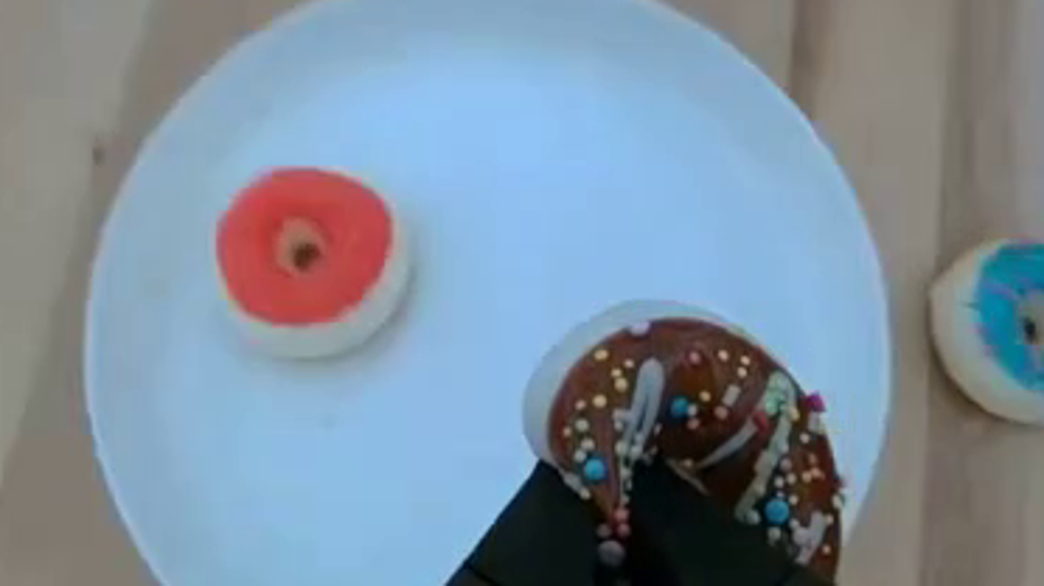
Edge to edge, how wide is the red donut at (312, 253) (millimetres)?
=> That'd be about 48 mm.
